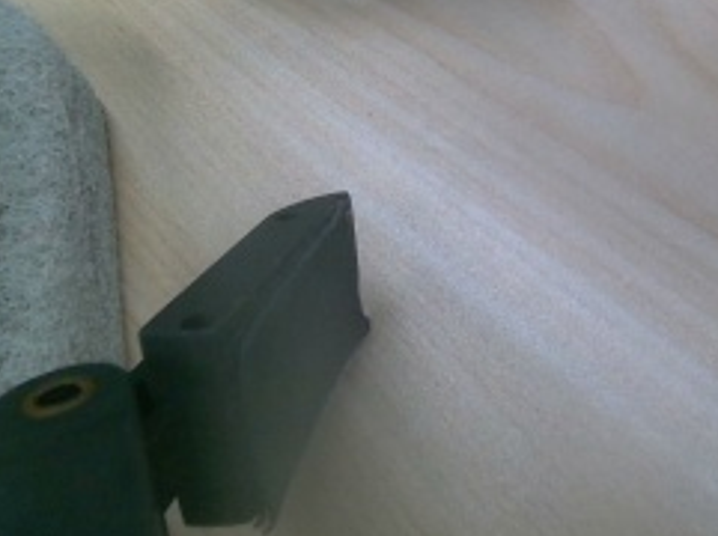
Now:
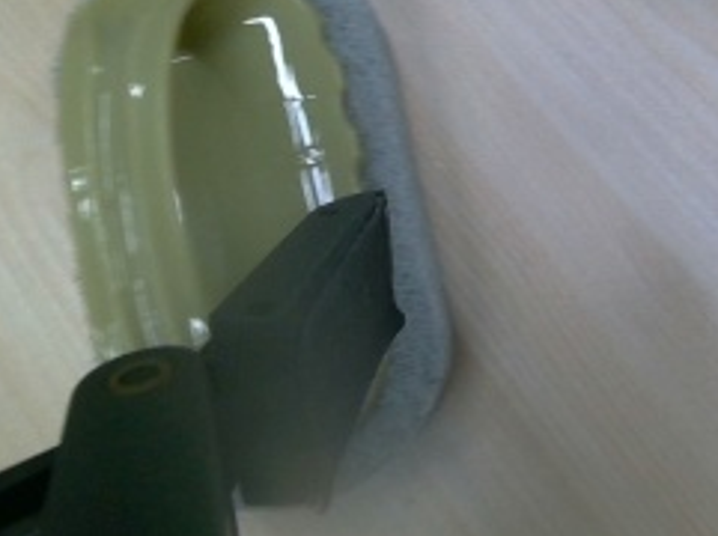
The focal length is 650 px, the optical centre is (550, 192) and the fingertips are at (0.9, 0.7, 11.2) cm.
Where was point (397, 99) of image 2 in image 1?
[92, 179]
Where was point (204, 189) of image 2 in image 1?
out of view
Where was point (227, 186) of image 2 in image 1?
out of view
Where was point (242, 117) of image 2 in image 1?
out of view
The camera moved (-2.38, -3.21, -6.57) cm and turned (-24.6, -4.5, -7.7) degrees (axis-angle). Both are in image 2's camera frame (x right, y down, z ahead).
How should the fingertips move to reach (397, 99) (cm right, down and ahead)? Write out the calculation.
In image 1: (92, 179)
Lens distortion: small
With the camera's turn undone = (92, 179) rotated by (24.6, 4.5, 7.7) degrees = (138, -178)
Shift in y = -178 − 99 = -277 px
Pixels from centre = -178 − 192 = -370 px
Depth = (focal length × move down − pixels from centre × move ahead) ÷ shift = (650 × (-3.21) − (-370) × (-6.57)) ÷ (-277) = (-2086.5 − 2430.9) ÷ (-277) = -4517.4 ÷ (-277) = 16.3 cm
Right of the camera = (x − centre x) × depth ÷ focal length = (397 − 550) × 16.3 ÷ 650 = -3.8 cm
Down from the camera = (y − centre y) × depth ÷ focal length = (99 − 192) × 16.3 ÷ 650 = -2.3 cm
Offset = (right, down, depth) − fingertips = (-3.8, -2.3, 16.3) − (0.9, 0.7, 11.2) = (-4.7, -3.0, 5.1) cm
Between the fingers? no
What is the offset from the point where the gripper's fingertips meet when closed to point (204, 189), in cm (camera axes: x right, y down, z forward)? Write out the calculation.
In image 1: out of view, so can't triangulate
Depth by eye ≈ 12.9 cm
Right of the camera = (x − centre x) × depth ÷ focal length = (204 − 550) × 12.9 ÷ 650 = -6.9 cm
Down from the camera = (y − centre y) × depth ÷ focal length = (189 − 192) × 12.9 ÷ 650 = -0.1 cm
Offset = (right, down, depth) − fingertips = (-6.9, -0.1, 12.9) − (0.9, 0.7, 11.2) = (-7.8, -0.8, 1.7) cm
Between the fingers? no
